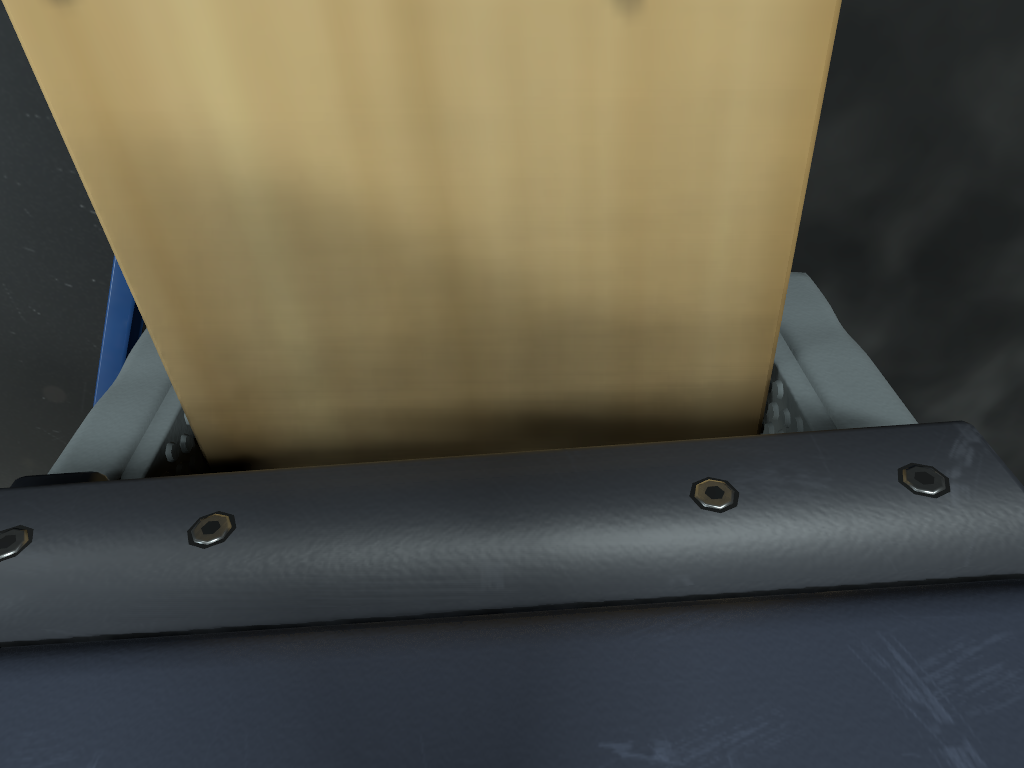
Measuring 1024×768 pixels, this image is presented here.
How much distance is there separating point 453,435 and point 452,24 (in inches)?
2.33

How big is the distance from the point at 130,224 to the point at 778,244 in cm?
8.4

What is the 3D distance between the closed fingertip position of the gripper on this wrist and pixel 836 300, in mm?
151

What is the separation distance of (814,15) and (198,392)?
9.4cm

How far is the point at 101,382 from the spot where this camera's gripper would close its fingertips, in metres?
0.167

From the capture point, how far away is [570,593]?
0.064 meters

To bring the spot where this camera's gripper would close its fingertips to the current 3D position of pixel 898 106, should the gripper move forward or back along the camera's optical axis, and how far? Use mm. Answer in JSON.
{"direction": "forward", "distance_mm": 52}

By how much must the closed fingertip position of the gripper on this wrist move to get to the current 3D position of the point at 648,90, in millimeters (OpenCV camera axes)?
(22, -8, -78)

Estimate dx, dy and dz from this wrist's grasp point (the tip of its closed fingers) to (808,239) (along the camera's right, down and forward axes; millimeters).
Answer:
(104, -22, 77)

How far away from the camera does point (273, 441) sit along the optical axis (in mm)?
114

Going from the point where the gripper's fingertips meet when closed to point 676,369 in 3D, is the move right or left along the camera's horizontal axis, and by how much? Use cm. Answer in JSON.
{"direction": "right", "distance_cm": 3.1}

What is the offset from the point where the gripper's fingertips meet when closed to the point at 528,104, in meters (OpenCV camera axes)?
(0.009, -0.006, -0.078)

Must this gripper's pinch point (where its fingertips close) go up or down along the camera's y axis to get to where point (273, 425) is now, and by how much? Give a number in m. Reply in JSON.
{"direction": "down", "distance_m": 0.032}

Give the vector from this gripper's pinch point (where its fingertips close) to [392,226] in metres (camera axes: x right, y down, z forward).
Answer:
(-0.009, 0.006, -0.069)

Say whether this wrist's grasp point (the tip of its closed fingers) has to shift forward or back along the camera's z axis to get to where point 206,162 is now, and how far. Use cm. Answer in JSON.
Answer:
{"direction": "back", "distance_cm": 7.5}

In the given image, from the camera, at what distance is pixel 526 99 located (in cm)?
8.4

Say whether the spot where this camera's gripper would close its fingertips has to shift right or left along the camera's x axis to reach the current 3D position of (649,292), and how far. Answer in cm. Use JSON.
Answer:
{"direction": "right", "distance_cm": 2.6}

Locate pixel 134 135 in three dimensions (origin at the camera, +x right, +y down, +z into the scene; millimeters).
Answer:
(-44, -29, 85)

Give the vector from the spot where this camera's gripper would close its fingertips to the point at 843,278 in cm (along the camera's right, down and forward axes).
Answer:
(12.0, -1.0, 8.7)

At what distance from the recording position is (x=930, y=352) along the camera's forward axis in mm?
269
